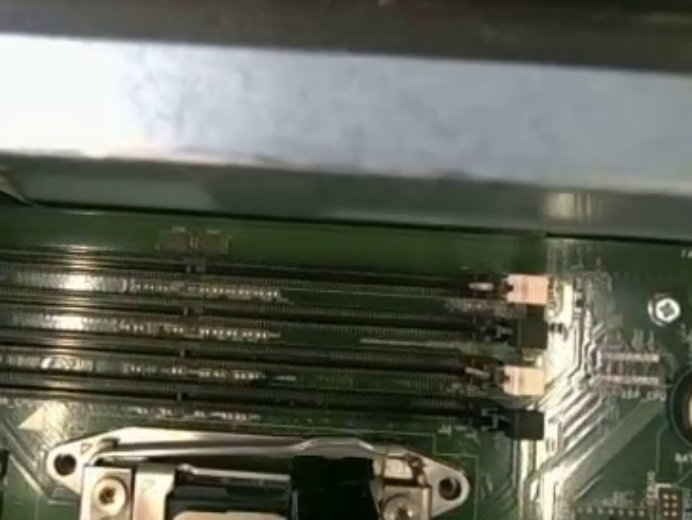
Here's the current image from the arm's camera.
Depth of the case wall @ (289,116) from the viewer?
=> 4.0 centimeters
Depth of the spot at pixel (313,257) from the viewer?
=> 18.8 centimeters
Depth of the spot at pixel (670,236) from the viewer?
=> 19.5 centimeters
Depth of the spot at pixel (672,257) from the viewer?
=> 19.7 centimeters
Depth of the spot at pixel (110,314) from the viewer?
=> 18.3 centimeters
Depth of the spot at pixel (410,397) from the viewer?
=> 18.9 centimeters
